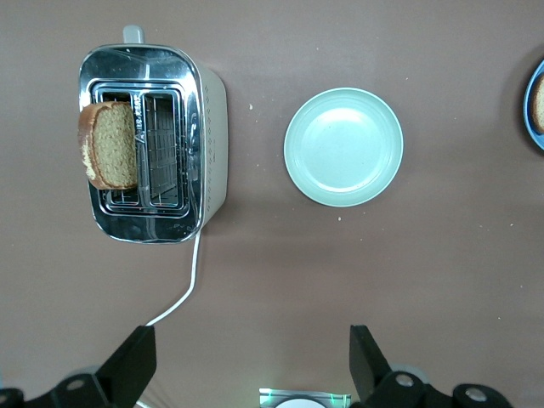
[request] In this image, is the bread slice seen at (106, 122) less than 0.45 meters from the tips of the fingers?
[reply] yep
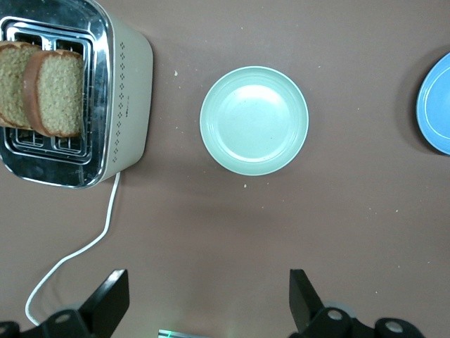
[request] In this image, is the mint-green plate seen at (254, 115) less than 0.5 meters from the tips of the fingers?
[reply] yep
